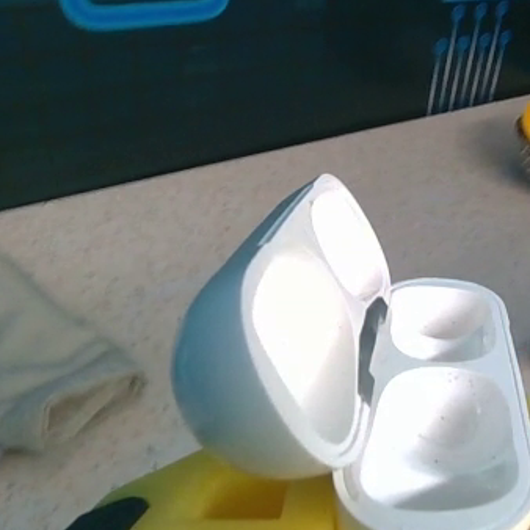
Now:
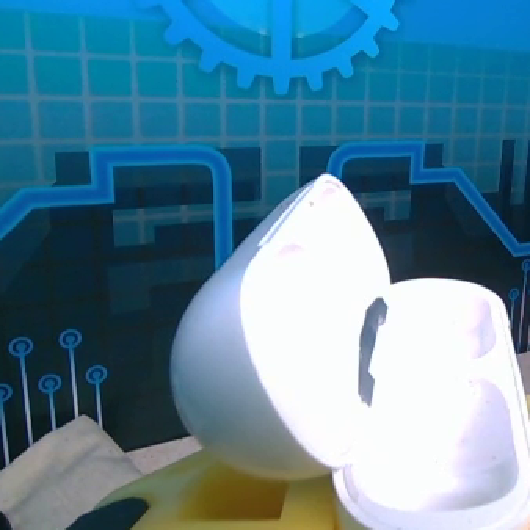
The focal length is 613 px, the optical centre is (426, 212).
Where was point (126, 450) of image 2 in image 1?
out of view
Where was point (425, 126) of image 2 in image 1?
out of view
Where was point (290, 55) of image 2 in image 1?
out of view
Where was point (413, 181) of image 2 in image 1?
out of view
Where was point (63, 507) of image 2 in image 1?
out of view
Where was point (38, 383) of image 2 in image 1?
out of view
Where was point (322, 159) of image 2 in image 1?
out of view
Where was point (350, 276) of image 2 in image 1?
on the gripper
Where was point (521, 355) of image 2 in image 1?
[443, 115]
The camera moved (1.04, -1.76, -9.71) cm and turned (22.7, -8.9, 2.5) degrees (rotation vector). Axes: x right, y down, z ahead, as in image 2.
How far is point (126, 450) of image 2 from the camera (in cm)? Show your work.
Match in image 1: out of view, so can't triangulate
Depth ~ 58.6 cm
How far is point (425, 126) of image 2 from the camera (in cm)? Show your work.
Match in image 1: out of view, so can't triangulate
Depth ~ 69.0 cm
